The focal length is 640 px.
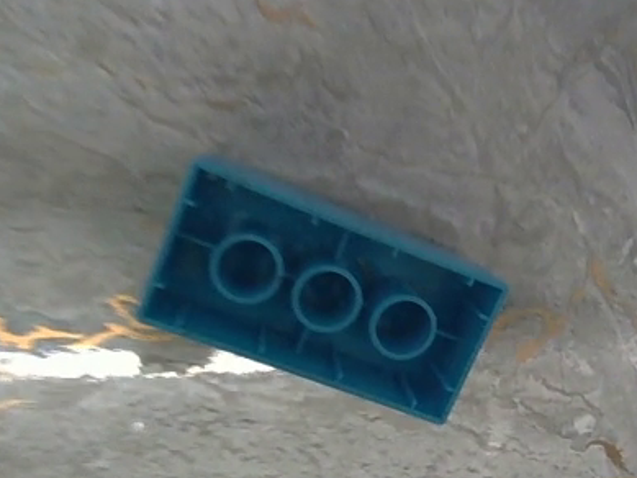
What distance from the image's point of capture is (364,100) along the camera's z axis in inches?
5.34

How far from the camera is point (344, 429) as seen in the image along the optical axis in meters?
0.150

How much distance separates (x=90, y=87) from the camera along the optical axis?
0.433 feet

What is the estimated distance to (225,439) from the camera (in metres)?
0.149

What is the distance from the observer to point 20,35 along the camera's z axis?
0.129m

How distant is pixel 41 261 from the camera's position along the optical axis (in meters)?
0.138

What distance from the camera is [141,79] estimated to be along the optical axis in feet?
0.434

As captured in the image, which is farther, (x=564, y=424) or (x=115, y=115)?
(x=564, y=424)

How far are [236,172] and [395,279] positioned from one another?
38 mm

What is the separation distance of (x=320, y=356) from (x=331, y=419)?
0.029m

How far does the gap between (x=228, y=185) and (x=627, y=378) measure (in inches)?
4.28

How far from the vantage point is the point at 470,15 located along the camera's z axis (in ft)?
0.438

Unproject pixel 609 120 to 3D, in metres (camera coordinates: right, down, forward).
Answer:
(0.065, -0.027, 0.140)

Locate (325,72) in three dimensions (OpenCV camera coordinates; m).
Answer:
(0.002, -0.034, 0.134)

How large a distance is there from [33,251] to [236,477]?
6.8 centimetres

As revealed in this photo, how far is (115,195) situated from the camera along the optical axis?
0.136 meters

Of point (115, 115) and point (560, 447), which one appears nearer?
point (115, 115)

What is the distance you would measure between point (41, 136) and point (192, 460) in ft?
0.257

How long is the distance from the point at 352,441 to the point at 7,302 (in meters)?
0.083

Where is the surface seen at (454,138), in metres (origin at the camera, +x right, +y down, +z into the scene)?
(0.030, -0.022, 0.138)
